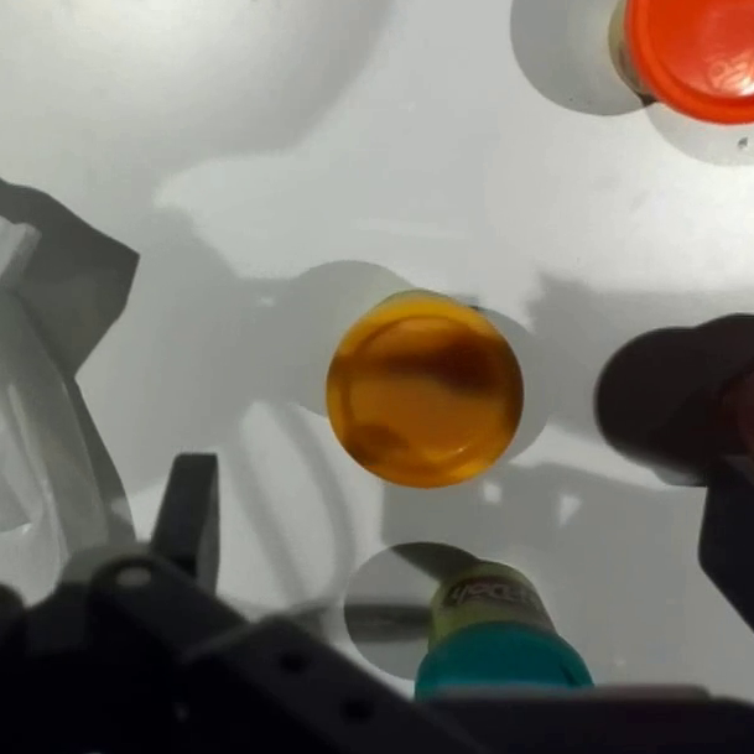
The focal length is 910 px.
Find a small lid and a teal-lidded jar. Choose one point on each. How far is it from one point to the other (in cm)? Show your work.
Small lid: at (424, 370), depth ≈ 23.7 cm
Teal-lidded jar: at (495, 645), depth ≈ 24.7 cm
Offset across the image ≈ 7.8 cm
Depth offset = 24.7 - 23.7 = 1.0 cm
Straight-line distance = √(offset across the image² + depth offset²) = √(7.8² + 1.0²) = 7.9 cm
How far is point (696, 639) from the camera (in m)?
0.301
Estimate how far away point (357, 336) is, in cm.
23.7
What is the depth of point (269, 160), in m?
0.278
